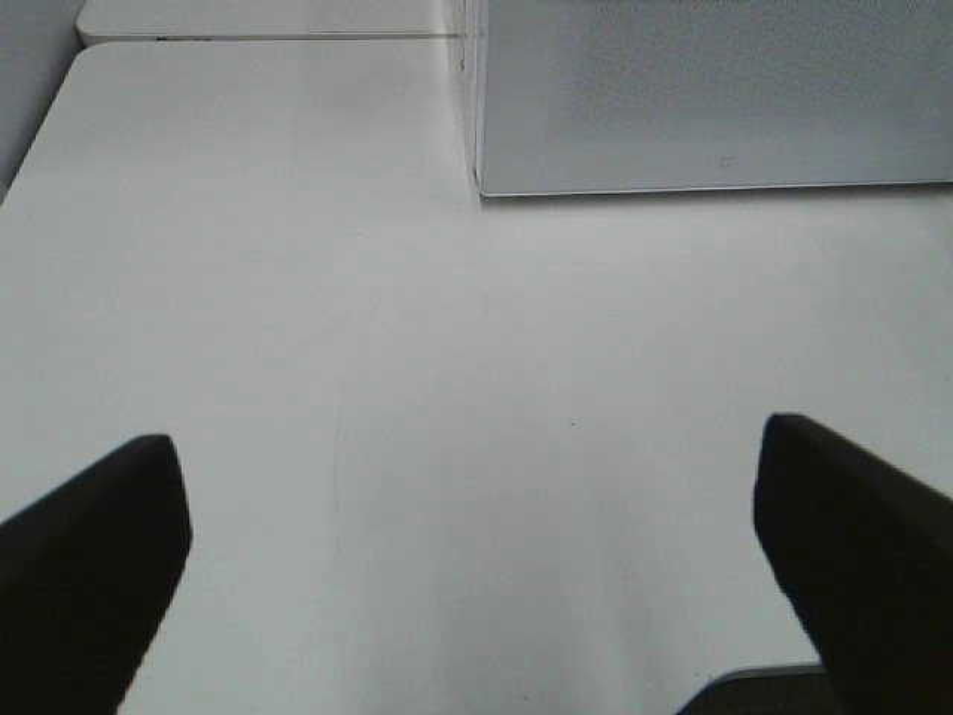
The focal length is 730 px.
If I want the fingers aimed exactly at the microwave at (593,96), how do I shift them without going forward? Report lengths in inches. Aligning the claw with the microwave in the tool frame takes 3.3in right and 1.6in up.
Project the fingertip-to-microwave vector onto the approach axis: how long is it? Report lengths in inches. Moving straight along its axis, the tool tip reaches the level of the microwave after 15.9in.
